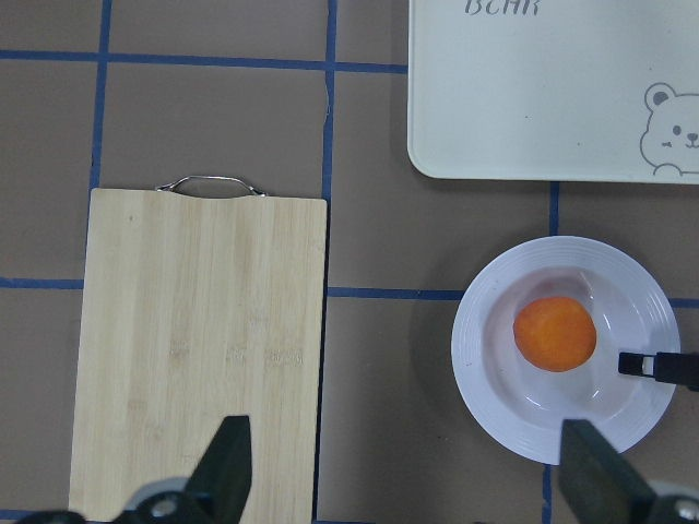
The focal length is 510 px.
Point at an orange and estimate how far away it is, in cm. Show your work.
Pixel: (554, 330)
Edge pixels: (520, 351), (590, 316)
Apparent size = √((590 - 520)² + (351 - 316)²) = 78 px
Physical size ≈ 7.2 cm
Depth = focal length × physical size / apparent size = 510 × 7.2 / 78 = 47.1 cm
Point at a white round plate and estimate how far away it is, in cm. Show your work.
Pixel: (520, 403)
Edge pixels: (454, 369), (676, 326)
Apparent size = √((676 - 454)² + (369 - 326)²) = 226 px
Physical size ≈ 22.8 cm
Depth = focal length × physical size / apparent size = 510 × 22.8 / 226 = 51.5 cm
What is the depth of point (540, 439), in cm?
49.7
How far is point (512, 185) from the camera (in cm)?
53.5
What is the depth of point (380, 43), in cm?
53.8
